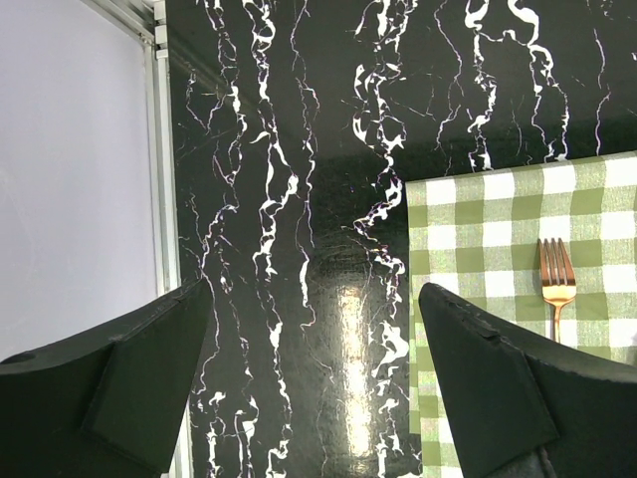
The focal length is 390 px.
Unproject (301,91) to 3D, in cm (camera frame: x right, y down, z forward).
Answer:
(-2.0, -16.1, 41.2)

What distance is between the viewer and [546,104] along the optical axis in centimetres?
35.7

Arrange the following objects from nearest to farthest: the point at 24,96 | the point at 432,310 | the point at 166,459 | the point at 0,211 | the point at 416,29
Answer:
the point at 166,459 < the point at 432,310 < the point at 0,211 < the point at 24,96 < the point at 416,29

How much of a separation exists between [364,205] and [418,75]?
14.0 centimetres

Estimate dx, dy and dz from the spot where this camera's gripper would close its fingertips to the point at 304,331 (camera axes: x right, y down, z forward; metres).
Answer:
(-0.015, 0.074, 0.262)

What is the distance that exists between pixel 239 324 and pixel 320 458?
167mm

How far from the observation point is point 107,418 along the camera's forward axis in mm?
78

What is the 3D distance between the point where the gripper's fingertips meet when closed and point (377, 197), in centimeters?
26.0

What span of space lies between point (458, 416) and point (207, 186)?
0.382m

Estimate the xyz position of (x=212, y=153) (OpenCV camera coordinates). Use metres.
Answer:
(-0.121, -0.100, 0.436)

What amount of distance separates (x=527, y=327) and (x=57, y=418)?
1.254 ft

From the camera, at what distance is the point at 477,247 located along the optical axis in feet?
1.211

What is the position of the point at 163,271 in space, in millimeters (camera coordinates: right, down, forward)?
(-193, 35, 478)

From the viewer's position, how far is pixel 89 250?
40.1cm

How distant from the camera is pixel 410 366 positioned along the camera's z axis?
386 millimetres

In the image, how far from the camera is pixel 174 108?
1.466ft

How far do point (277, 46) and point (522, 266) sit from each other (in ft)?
1.106

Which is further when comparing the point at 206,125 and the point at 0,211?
the point at 206,125

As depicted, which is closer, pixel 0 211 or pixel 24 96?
pixel 0 211

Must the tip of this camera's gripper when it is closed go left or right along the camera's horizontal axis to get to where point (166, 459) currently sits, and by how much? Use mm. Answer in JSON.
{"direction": "left", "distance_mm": 41}

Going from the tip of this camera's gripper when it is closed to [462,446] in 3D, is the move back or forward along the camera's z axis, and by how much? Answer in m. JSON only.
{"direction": "back", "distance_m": 0.040}

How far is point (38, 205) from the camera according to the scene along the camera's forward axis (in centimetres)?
34.7

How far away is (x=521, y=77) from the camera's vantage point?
1.189ft

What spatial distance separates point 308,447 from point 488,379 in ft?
1.217

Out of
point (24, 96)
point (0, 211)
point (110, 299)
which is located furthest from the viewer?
point (110, 299)

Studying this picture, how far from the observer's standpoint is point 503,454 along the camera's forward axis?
0.086m

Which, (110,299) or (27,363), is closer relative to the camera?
(27,363)
